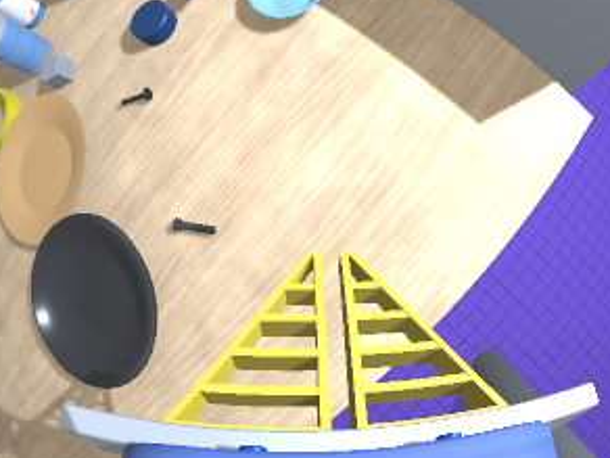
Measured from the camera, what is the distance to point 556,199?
96.2cm

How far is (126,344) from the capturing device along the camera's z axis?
1.173 feet

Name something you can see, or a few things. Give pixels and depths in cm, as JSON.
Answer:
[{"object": "cube", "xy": [57, 72], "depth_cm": 35.9}, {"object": "plate", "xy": [40, 168], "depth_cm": 39.1}, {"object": "bolt", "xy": [193, 226], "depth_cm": 33.9}, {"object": "cylinder", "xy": [153, 24], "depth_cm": 33.8}]

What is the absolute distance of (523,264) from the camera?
0.983 metres

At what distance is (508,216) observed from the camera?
295mm

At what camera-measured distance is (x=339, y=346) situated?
322 millimetres

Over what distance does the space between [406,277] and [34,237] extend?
1.358 feet

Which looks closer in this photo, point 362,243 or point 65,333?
point 362,243

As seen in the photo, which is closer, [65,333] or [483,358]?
[65,333]

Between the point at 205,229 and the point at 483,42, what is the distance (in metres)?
0.314

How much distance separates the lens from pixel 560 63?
0.438 meters

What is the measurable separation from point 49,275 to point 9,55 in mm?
283

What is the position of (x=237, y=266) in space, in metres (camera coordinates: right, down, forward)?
(-0.062, 0.035, 0.341)

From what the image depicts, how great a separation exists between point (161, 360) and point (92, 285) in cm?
11.3

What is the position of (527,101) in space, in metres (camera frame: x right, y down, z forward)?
(0.205, -0.110, 0.291)

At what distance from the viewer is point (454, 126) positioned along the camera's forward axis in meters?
0.305

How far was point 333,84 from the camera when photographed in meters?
0.326
